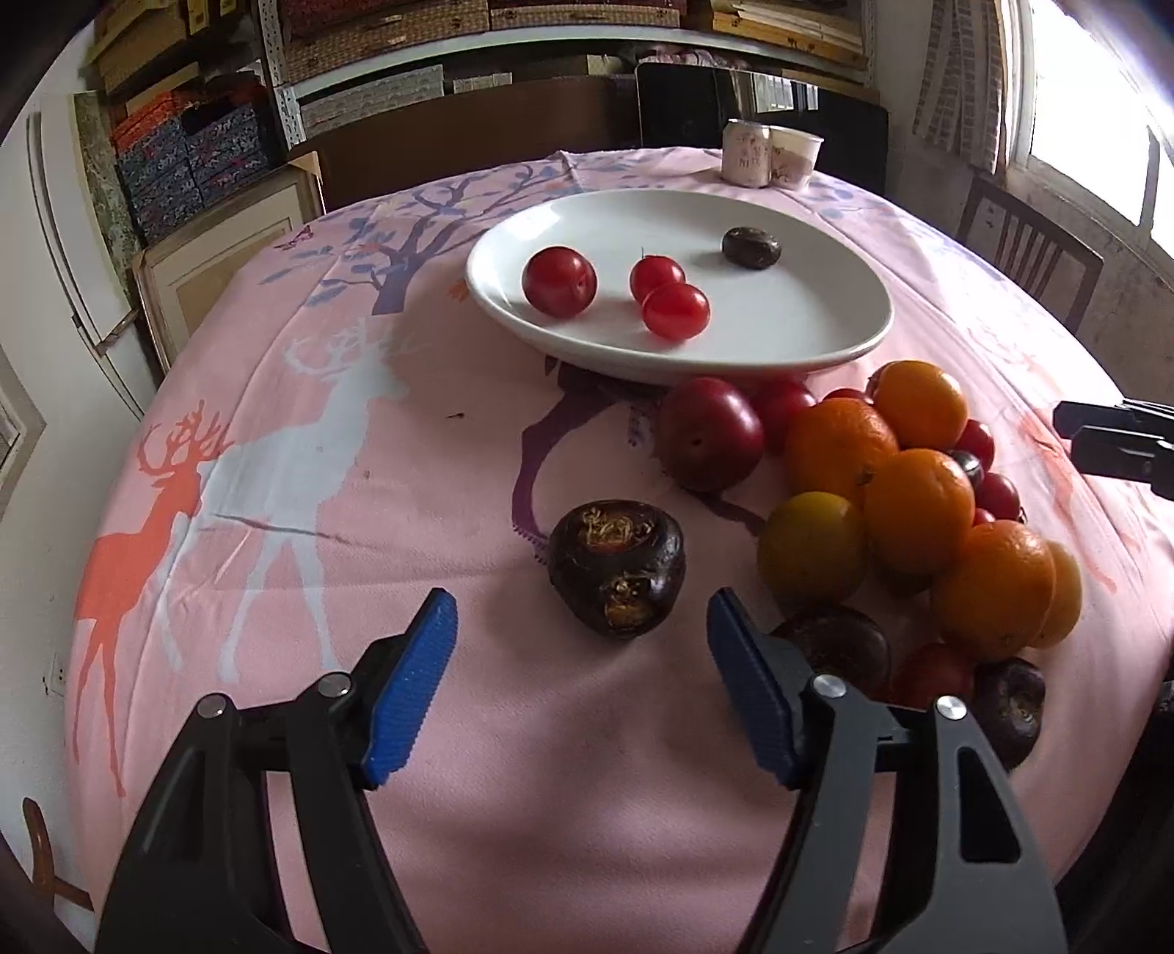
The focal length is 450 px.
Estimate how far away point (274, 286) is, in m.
0.340
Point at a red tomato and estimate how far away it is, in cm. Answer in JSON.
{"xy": [560, 282], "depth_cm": 21.2}
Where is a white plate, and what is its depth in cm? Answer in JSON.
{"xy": [817, 310], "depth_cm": 23.8}
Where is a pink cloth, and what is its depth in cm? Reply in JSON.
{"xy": [580, 800], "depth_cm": 10.1}
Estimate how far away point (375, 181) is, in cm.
89.9
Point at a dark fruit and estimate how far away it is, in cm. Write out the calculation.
Position in the image: (617, 555)
Edge pixels: (549, 550), (681, 583)
Span in pixels = sqrt((681 - 549)^2 + (583 - 550)^2) = 136 px
Physical span ≈ 4.1 cm
Distance from the camera = focal length * physical span / span in pixels = 450 * 4.1 / 136 = 13.6 cm
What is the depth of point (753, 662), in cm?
8.2
